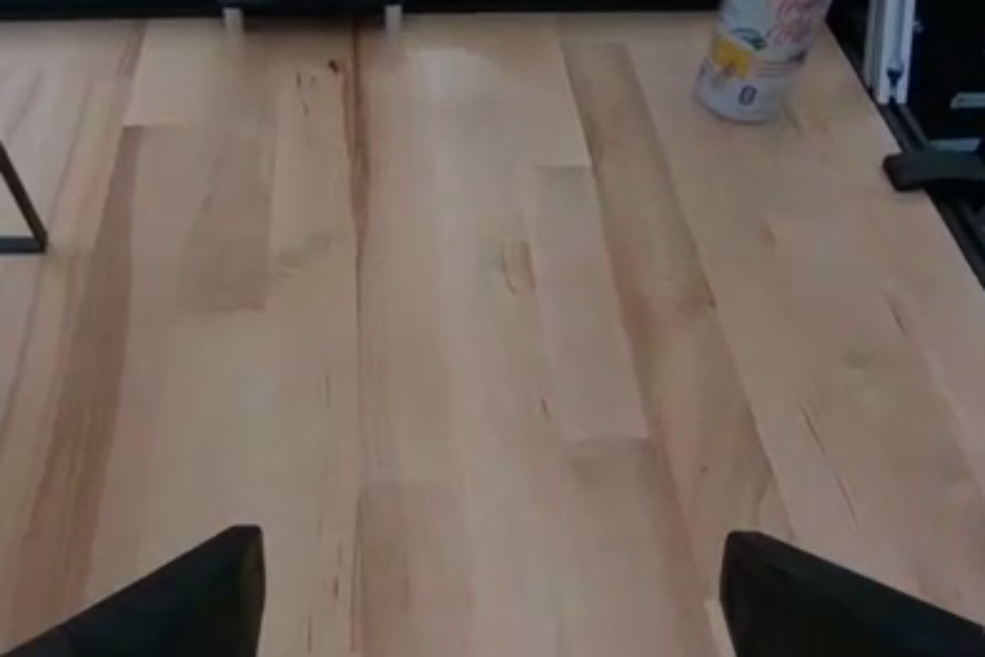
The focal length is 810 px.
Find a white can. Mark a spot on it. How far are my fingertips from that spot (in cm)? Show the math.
Where the fingertips would meet: pixel (516, 576), depth ≈ 11.0 cm
White can: pixel (745, 66), depth ≈ 46.8 cm
Forward = object depth - fingertip depth = 46.8 - 11.0 = 35.8 cm
Right of the fingertips ≈ 16.6 cm
Down from the fingertips ≈ -23.3 cm
Straight-line distance = √(forward² + right² + down²) = √(35.8² + 16.6² + (-23.3)²) = 45.8 cm
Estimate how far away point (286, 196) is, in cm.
45.3
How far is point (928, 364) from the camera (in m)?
0.40
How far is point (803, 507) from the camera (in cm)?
35.3
